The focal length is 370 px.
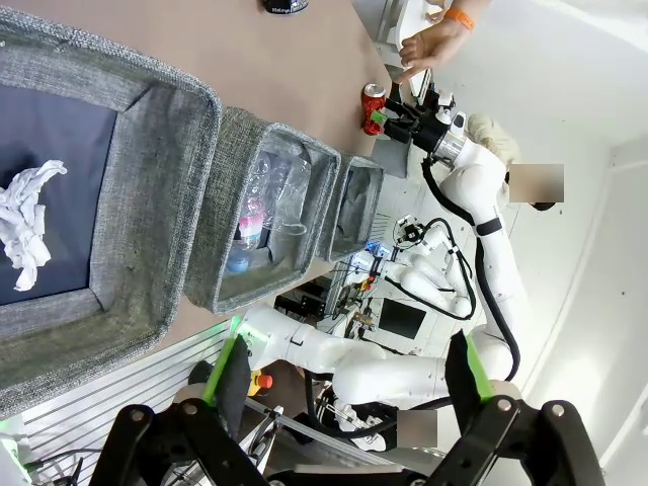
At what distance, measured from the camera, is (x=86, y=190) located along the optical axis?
10.07 inches

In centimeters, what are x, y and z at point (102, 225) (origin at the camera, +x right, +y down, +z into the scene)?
(-19.9, -2.0, 28.3)

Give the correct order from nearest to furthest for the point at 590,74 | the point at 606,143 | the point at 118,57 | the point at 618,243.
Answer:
1. the point at 118,57
2. the point at 590,74
3. the point at 618,243
4. the point at 606,143

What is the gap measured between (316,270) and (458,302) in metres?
1.274

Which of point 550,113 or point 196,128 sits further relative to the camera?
point 550,113

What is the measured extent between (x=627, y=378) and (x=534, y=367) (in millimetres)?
1680

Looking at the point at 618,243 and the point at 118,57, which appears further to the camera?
the point at 618,243

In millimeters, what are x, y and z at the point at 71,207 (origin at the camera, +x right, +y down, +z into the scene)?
(-207, -34, 246)

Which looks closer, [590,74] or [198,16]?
[198,16]

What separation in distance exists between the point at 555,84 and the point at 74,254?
3.165m

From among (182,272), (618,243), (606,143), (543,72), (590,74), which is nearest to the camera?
(182,272)

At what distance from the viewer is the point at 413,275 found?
1963 millimetres

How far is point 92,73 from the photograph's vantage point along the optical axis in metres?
0.212

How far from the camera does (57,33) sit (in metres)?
0.118

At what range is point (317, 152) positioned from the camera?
1.930 feet

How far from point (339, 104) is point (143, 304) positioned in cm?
56.3

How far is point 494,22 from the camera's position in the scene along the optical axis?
190.5 centimetres

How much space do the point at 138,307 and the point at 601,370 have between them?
9.549 feet

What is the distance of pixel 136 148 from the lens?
0.283m

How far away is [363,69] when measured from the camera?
758 millimetres

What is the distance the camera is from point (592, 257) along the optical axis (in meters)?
2.849

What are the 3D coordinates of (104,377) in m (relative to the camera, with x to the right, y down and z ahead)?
(-0.378, 0.219, 0.519)

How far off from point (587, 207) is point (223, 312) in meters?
3.883
